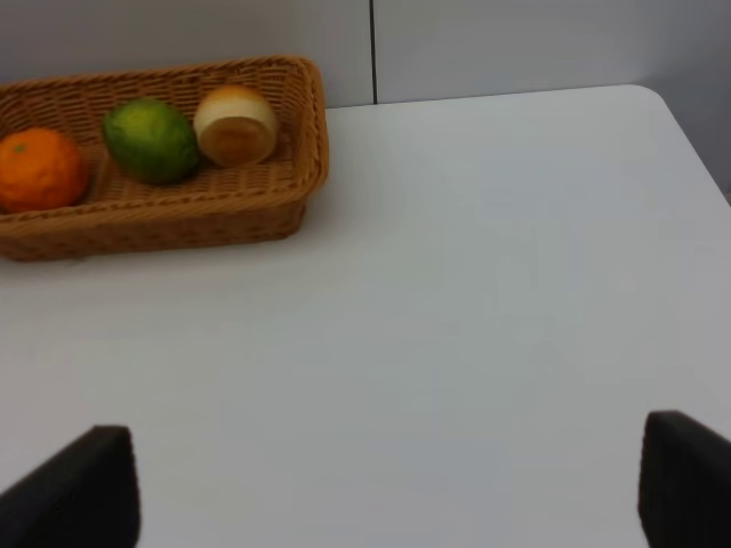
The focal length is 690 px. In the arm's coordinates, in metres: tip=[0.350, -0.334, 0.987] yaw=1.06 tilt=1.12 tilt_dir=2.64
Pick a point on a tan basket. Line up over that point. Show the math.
Tan basket: at (222, 206)
Going straight down, the gripper lands: below the picture
Gap right in the picture ≈ -0.110 m
Gap up in the picture ≈ 0.304 m
Picture right, in the arm's axes = (cos(yaw), sin(yaw)) = (cos(1.06), sin(1.06)) = (0.489, 0.872)
Picture up, in the arm's axes = (-sin(yaw), cos(yaw)) = (-0.872, 0.489)
Move = gap right * picture right + gap up * picture up = -0.110 * (0.489, 0.872) + 0.304 * (-0.872, 0.489) = (-0.319, 0.053) m
Goal = tip + move = (0.350, -0.334) + (-0.319, 0.053) = (0.031, -0.281) m
Distance to move = sqrt((-0.319)^2 + 0.053^2) = 0.323 m
Lined up already (within 0.02 m)? 0.323 >= 0.02, so no
